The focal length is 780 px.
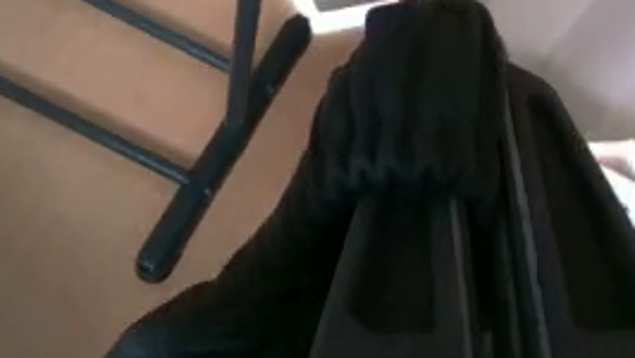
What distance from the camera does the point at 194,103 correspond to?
1.043 metres

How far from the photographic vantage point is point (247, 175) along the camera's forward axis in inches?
40.04

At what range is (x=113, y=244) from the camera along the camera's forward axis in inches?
37.88

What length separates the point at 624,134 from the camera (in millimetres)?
1033

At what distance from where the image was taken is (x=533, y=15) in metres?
0.928

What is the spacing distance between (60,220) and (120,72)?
0.683ft

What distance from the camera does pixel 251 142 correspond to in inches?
40.66

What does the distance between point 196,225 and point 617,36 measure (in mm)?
555

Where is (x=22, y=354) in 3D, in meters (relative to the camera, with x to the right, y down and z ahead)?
(-0.314, 0.188, 0.905)

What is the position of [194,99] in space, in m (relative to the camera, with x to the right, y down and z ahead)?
(-0.156, -0.107, 1.044)

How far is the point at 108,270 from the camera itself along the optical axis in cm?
95.2

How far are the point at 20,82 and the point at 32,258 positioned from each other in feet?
0.752

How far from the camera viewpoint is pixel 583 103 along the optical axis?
1012 mm

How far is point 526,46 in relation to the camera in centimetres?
99.4

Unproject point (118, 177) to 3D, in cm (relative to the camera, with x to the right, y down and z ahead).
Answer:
(-23.8, -0.4, 99.3)
